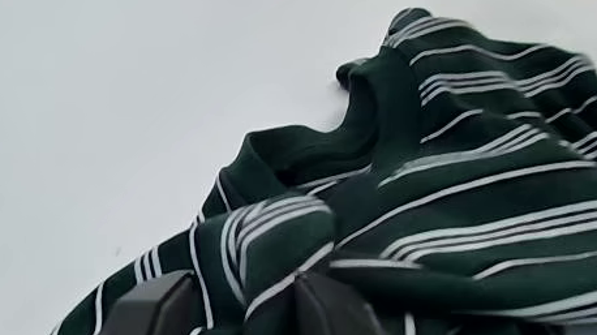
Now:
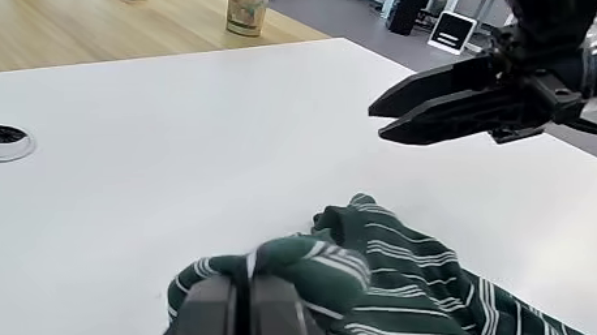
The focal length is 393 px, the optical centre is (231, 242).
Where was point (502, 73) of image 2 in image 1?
out of view
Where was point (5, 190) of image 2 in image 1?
out of view
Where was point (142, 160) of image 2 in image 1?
[93, 74]
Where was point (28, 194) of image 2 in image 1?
out of view
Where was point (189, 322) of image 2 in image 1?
on the gripper
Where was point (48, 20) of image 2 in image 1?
out of view
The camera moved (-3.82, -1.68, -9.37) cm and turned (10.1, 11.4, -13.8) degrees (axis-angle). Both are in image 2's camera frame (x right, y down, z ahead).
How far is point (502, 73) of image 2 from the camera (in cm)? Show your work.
Match in image 1: out of view, so can't triangulate
Estimated depth ≈ 28.4 cm
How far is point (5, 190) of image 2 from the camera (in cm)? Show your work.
Match in image 1: out of view, so can't triangulate
Estimated depth ≈ 28.4 cm
